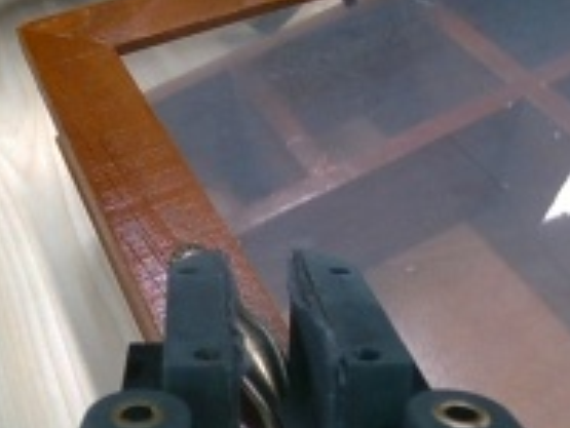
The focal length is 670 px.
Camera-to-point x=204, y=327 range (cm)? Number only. 8.5
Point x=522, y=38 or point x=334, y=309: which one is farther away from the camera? point x=522, y=38
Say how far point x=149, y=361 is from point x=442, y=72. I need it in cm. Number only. 16.7
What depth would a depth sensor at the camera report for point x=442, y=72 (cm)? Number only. 22.6
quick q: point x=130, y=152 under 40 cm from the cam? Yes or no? Yes
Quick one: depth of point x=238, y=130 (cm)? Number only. 20.4
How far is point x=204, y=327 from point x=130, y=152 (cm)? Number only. 10.6
